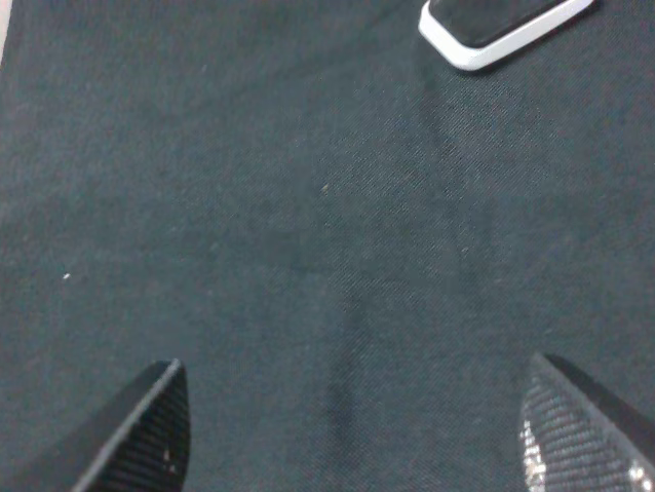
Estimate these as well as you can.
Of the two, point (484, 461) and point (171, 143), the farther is point (171, 143).
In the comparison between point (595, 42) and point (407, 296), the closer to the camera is point (407, 296).
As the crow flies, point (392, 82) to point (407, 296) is 6.1 inches.
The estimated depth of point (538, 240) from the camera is 14.5 inches.
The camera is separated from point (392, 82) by 16.7 inches.
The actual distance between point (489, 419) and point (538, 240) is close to 4.3 inches.
